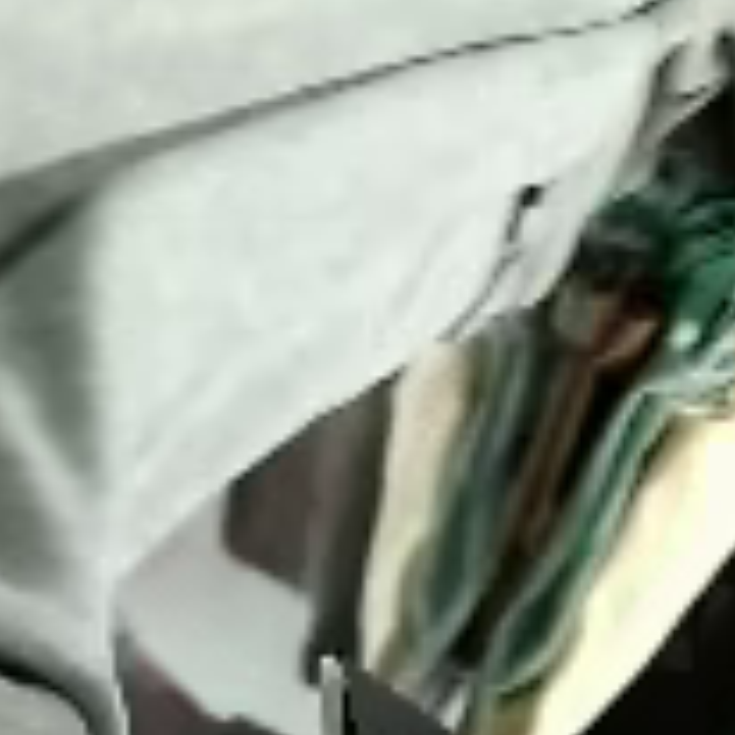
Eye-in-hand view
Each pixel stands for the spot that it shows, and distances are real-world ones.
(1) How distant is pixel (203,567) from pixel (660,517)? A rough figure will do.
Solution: 21 inches
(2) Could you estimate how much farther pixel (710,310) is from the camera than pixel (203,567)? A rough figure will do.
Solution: 19 inches
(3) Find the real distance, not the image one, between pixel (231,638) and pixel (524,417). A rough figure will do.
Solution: 16 inches
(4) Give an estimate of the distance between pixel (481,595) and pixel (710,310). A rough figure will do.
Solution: 9 inches
